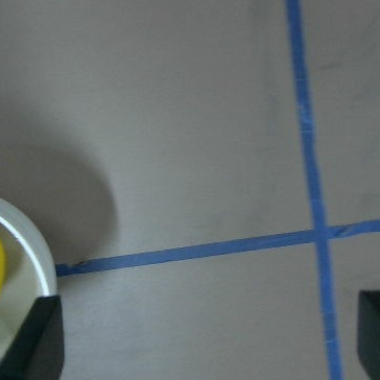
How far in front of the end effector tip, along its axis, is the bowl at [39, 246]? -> 14.9 centimeters.
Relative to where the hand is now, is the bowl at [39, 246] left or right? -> Left.
